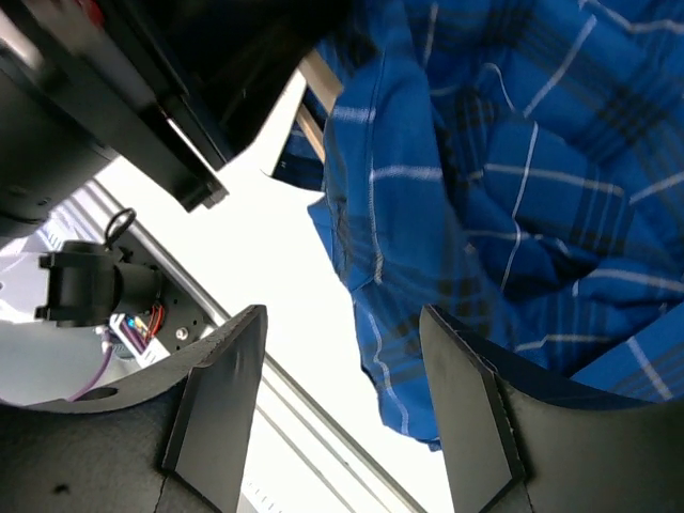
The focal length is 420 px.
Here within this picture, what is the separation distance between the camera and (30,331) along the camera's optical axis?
626 millimetres

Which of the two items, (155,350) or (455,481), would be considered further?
(155,350)

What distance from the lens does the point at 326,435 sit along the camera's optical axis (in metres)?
0.435

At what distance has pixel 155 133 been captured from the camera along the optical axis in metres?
0.109

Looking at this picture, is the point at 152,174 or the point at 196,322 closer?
the point at 152,174

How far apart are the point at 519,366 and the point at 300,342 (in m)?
0.381

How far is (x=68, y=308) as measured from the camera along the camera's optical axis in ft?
1.314

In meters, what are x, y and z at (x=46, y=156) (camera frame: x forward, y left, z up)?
(0.103, 0.075, 0.026)

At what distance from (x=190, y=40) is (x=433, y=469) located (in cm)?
40.0

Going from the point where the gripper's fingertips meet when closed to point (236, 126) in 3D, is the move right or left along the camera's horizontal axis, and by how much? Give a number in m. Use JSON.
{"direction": "left", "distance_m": 0.037}

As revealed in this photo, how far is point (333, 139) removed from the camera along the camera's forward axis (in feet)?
0.534

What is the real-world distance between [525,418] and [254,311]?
0.320 ft

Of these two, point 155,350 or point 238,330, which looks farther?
point 155,350

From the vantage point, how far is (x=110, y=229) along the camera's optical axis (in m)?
0.569

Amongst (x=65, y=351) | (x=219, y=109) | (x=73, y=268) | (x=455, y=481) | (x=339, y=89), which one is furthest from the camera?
(x=65, y=351)

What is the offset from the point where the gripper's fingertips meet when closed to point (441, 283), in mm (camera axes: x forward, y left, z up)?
(36, -44, 9)

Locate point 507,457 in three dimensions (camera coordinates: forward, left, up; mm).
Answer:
(72, -28, -34)

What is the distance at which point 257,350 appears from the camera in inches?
5.46

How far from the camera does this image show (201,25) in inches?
4.31

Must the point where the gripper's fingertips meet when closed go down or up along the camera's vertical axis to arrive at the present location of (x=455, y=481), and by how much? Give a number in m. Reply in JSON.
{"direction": "down", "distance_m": 0.037}

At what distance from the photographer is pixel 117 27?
88 millimetres

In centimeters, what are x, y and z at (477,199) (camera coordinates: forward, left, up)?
(30.2, -9.4, 4.5)

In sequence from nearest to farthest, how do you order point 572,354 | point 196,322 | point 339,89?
point 339,89
point 572,354
point 196,322

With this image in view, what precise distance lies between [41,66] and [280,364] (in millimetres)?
411

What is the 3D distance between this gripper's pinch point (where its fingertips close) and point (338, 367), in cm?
30.2

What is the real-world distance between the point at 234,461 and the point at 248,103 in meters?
0.116

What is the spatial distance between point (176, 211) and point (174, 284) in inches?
3.84
